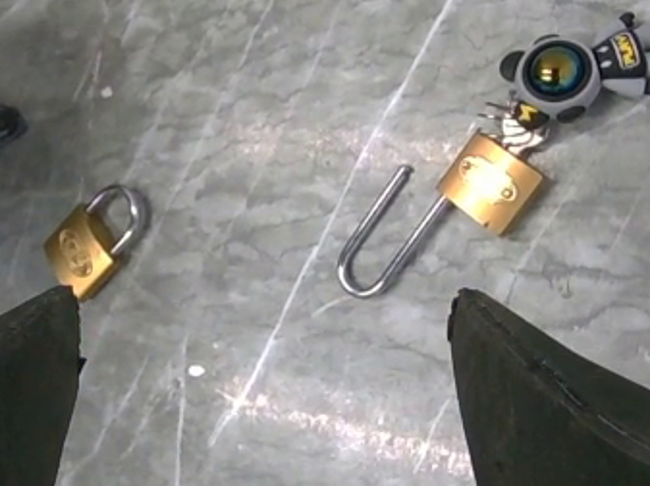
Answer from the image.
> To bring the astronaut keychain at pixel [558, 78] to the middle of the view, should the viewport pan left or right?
Right.
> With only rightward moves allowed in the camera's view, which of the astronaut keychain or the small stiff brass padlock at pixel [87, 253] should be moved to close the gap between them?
The small stiff brass padlock.
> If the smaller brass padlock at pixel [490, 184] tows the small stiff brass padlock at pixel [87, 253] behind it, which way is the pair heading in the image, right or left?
Right.
